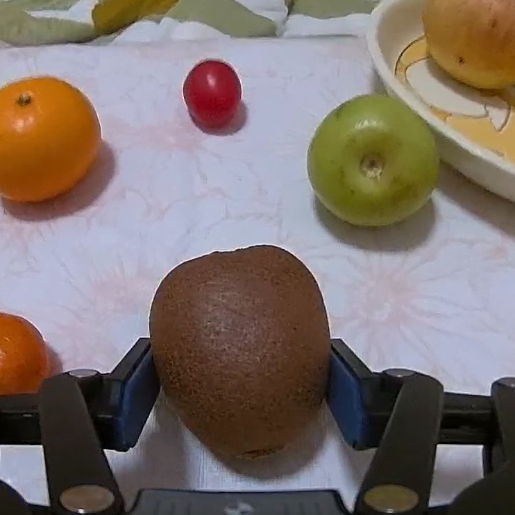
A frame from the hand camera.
Give your best guess for how wide the brown kiwi is. In centimetres, please. Best guess: 4.4 centimetres.
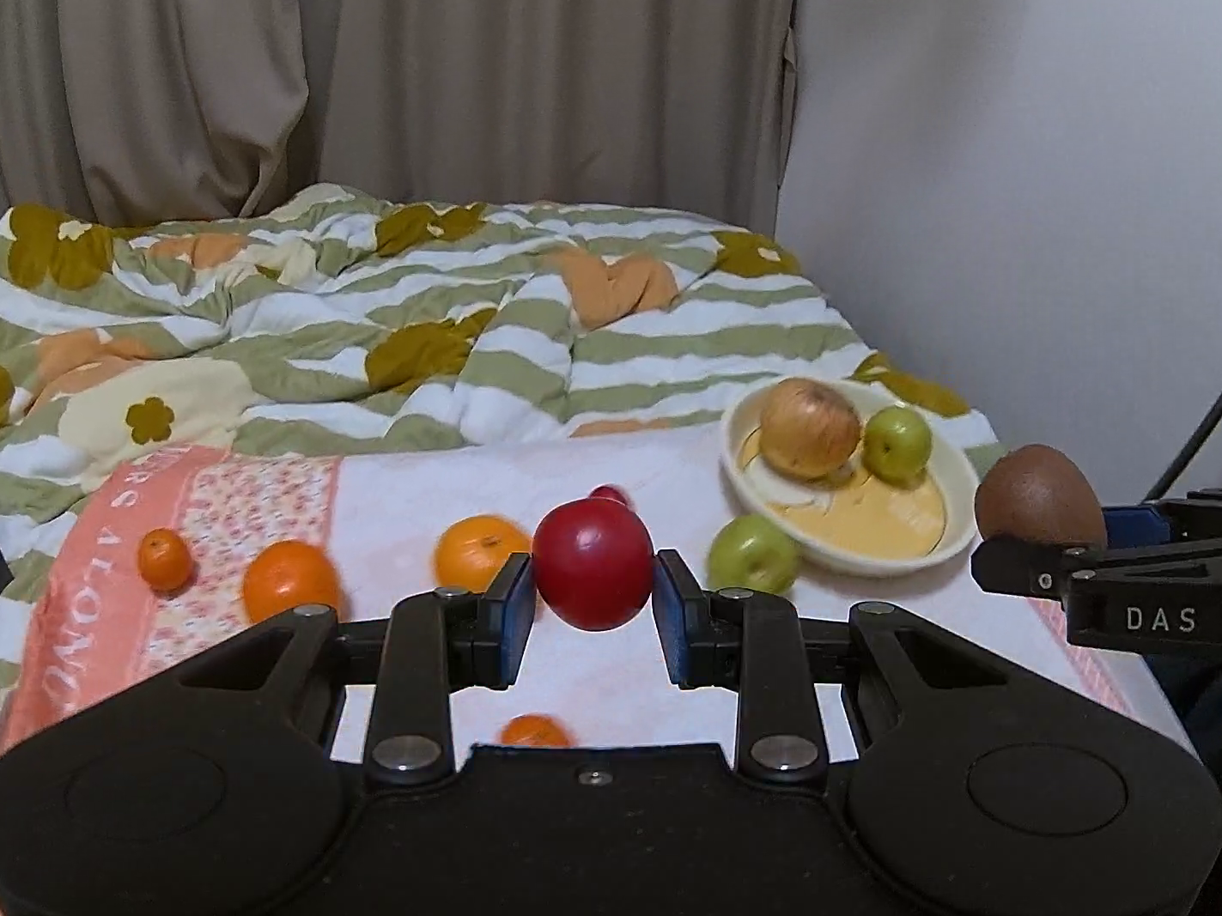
Give your best guess for how wide the large reddish apple at (590, 551) is. In centimetres, please. Best guess: 2.8 centimetres.
